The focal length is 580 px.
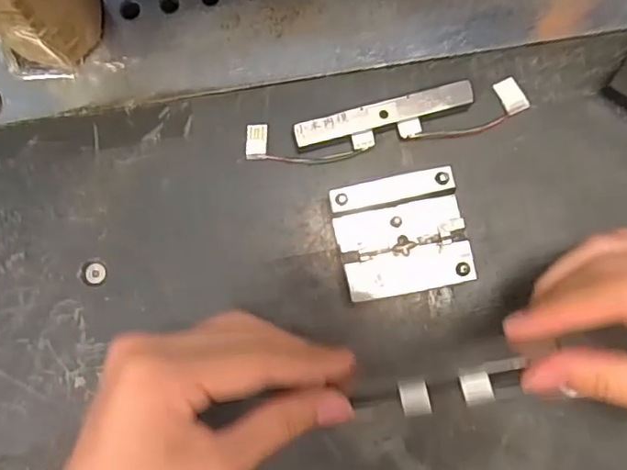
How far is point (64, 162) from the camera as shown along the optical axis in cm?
33.2

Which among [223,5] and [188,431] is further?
[223,5]

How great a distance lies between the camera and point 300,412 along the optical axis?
0.792 ft

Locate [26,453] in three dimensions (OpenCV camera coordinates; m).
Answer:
(-0.163, 0.125, 0.318)

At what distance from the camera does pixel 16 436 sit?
0.32 meters

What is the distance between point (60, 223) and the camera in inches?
12.98

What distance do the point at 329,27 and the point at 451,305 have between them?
17.2 centimetres

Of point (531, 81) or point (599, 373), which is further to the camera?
point (531, 81)

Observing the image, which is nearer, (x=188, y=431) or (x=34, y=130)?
(x=188, y=431)

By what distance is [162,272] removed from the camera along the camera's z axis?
325 millimetres

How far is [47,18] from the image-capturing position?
0.29m

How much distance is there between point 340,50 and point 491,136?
0.320ft

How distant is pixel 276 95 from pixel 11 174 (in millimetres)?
165

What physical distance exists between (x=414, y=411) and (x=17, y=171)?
0.26 m

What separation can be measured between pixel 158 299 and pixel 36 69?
15.7 cm

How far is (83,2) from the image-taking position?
0.31m

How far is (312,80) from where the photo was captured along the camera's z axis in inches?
13.04

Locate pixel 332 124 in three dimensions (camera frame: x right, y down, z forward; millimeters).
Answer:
(10, -60, 315)

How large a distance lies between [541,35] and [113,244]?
271mm

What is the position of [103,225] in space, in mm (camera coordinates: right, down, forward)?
(-122, -6, 328)

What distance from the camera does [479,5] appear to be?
336 millimetres
